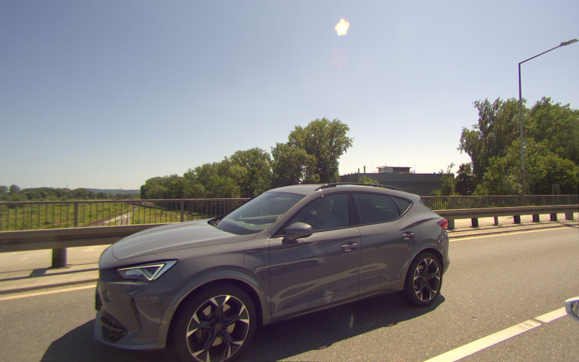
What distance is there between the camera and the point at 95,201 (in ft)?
24.4

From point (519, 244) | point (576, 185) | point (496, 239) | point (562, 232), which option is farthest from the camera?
point (576, 185)

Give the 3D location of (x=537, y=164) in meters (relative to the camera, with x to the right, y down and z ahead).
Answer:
(42.01, -2.98, 50.65)

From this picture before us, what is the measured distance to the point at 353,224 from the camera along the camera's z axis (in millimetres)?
3680

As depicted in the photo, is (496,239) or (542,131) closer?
(496,239)

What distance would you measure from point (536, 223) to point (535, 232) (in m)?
2.14

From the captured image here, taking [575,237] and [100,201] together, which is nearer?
[100,201]

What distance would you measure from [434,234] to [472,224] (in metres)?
8.18

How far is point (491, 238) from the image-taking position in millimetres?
8651

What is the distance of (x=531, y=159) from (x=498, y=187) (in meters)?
8.72

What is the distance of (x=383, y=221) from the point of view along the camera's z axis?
3456mm

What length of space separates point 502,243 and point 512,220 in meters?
5.12

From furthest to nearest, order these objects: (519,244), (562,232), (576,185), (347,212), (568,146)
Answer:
(568,146)
(576,185)
(562,232)
(519,244)
(347,212)

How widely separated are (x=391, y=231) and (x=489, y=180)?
62327 millimetres

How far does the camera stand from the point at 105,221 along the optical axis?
758 cm

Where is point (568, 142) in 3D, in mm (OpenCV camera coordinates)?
(59854, -8412, 64156)

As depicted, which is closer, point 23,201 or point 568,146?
point 23,201

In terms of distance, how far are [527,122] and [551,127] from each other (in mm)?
11431

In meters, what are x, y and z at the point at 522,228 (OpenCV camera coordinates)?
(8.18, 1.54, 10.52)

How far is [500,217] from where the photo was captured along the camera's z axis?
44.2 ft

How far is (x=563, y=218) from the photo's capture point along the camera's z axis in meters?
13.0

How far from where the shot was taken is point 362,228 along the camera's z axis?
3352mm

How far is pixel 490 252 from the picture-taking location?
22.2 ft
